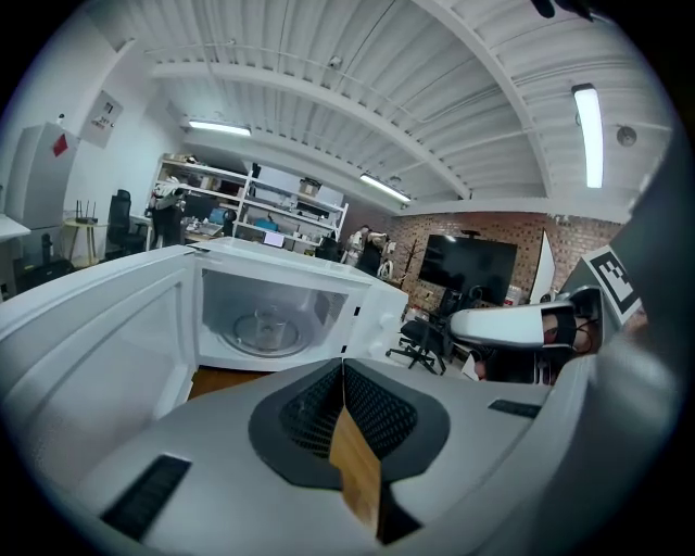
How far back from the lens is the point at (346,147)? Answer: 252.6 cm.
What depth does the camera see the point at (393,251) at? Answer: Somewhere near 410.3 cm.
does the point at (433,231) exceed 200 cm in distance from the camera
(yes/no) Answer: yes
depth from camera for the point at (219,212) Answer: I'd say 189.9 cm.
